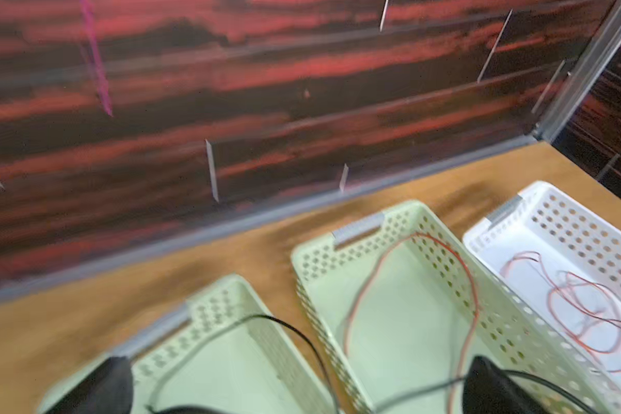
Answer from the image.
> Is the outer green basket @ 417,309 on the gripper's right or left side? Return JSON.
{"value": "right"}
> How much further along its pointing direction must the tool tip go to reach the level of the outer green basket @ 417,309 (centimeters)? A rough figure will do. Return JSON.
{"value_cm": 28}
